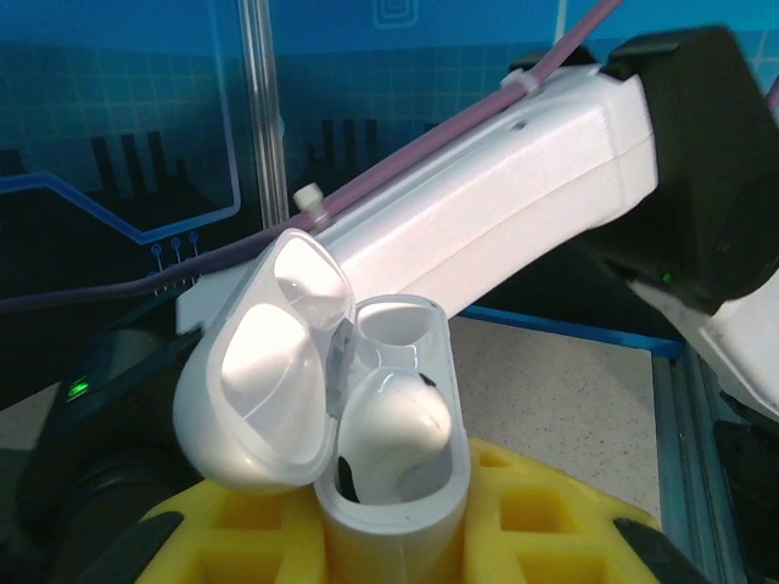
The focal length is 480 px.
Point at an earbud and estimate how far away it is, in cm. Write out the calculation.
Location: (396, 420)
Edges: (339, 424), (440, 453)
Size in the image = √((440 - 339)² + (453 - 424)²) = 105 px
Physical size ≈ 1.4 cm
Distance = focal length · physical size / size in the image = 480 · 1.4 / 105 = 6.4 cm
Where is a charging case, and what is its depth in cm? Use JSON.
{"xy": [269, 376], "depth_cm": 6.4}
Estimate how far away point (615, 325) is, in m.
0.738
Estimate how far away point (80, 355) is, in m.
0.175
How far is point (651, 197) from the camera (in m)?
0.195
